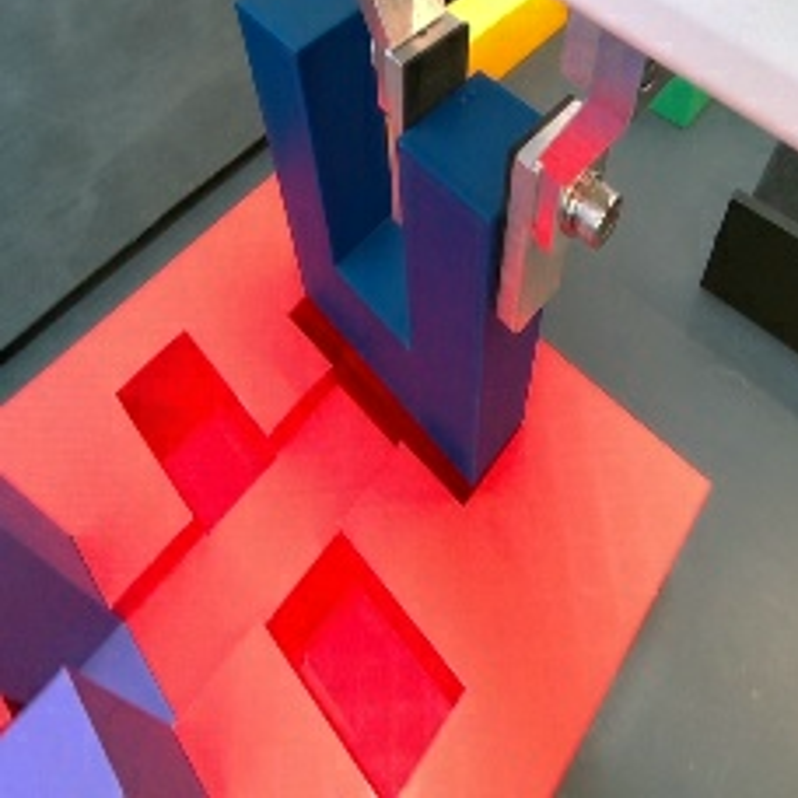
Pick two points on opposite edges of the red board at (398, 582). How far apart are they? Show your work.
Physical size ≈ 23.5 cm
Opposite edges: (51, 372), (599, 703)
Size in the image = √((599 - 51)² + (703 - 372)²) = 640 px
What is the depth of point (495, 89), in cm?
14.8
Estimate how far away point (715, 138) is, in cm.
36.3
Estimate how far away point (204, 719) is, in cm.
16.8
